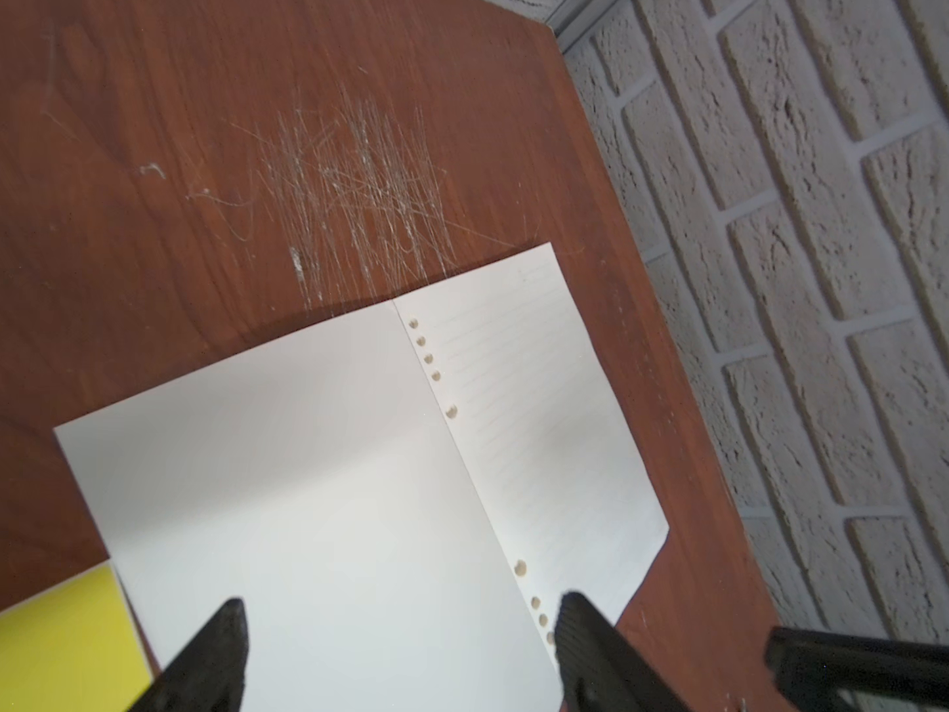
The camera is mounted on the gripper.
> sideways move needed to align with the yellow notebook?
Close to 4.0 inches to the left.
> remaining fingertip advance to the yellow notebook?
Looks like 0.4 inches.
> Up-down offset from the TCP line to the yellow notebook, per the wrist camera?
Target offset 1.7 inches down.
